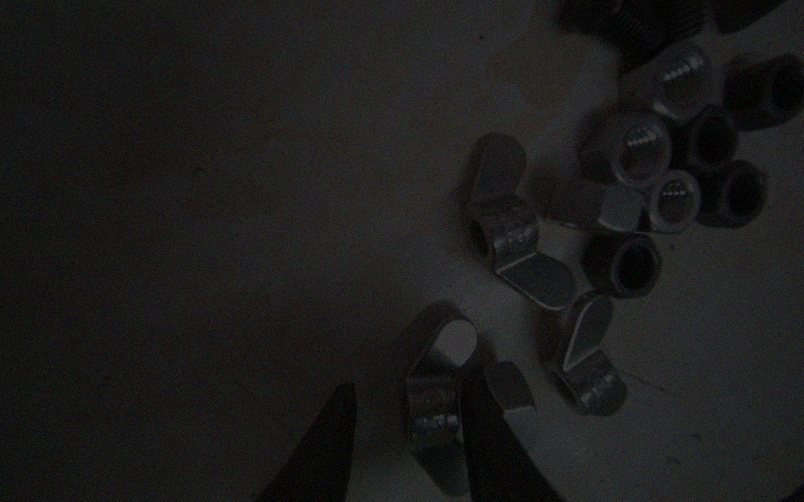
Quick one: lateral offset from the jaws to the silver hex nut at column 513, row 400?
Approximately 3.4 centimeters to the right.
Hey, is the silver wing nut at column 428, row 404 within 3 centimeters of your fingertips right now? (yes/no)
Yes.
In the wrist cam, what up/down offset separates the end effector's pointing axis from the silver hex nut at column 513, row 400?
0.8 centimeters up.
